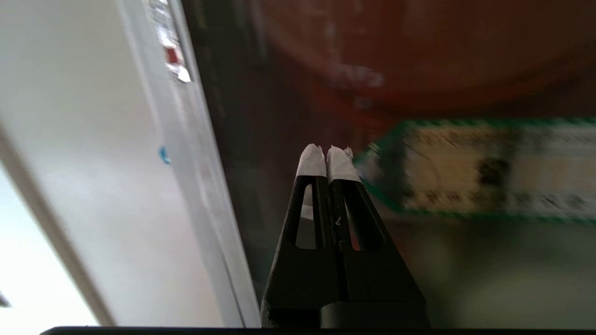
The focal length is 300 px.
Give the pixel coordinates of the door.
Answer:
(288,116)

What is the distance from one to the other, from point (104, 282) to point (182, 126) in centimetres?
89.3

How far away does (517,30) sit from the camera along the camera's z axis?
23.5cm

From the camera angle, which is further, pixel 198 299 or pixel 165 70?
pixel 198 299

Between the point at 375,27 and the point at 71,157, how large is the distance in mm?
785

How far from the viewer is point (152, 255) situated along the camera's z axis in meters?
0.830

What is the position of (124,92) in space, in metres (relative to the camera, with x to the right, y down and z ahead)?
(-0.354, -0.153, 0.609)

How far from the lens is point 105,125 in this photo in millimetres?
662

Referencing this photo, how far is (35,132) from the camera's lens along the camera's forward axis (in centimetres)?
73.1

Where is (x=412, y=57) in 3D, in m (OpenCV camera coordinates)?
(0.106, -0.104, 0.283)

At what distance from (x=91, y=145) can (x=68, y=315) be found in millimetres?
764

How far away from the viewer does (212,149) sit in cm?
34.6

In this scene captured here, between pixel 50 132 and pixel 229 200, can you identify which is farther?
pixel 50 132

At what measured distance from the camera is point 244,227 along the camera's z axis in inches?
15.60

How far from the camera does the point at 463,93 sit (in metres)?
0.280

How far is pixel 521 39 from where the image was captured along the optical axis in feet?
0.773

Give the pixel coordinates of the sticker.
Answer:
[484,169]

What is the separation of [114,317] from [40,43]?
896 mm

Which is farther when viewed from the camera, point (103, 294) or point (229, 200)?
point (103, 294)
